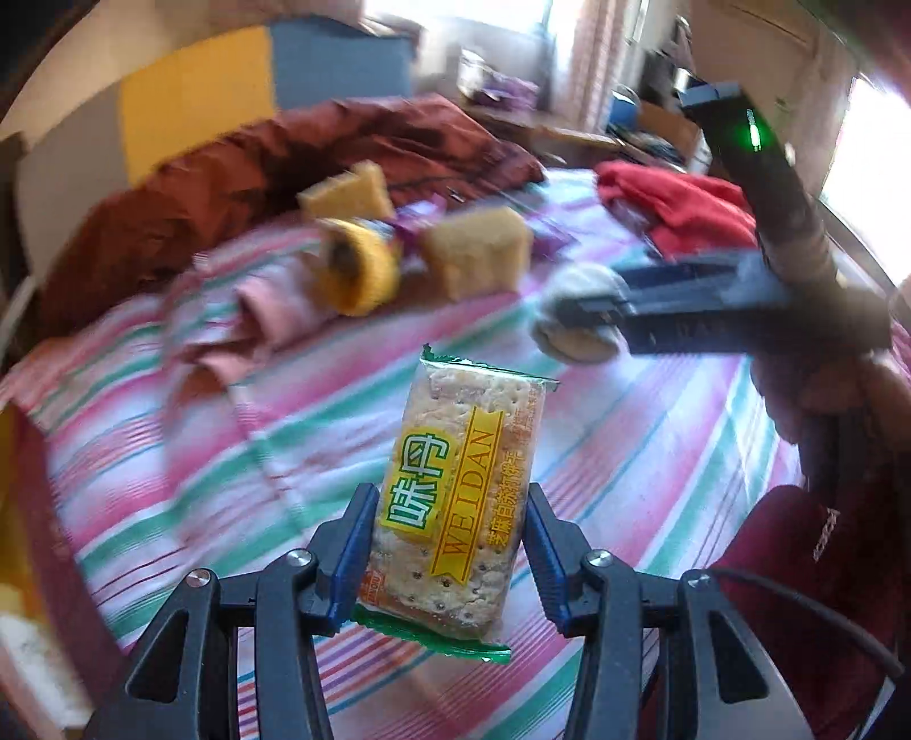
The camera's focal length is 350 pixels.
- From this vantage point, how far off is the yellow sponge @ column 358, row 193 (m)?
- 0.277 meters.
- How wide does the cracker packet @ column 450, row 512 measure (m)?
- 0.046 meters or so.
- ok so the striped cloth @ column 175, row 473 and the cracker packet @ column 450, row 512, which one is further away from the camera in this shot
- The striped cloth sits farther back.
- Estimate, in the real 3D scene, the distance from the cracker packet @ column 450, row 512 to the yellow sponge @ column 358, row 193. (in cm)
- Best guess: 29.6 centimeters.
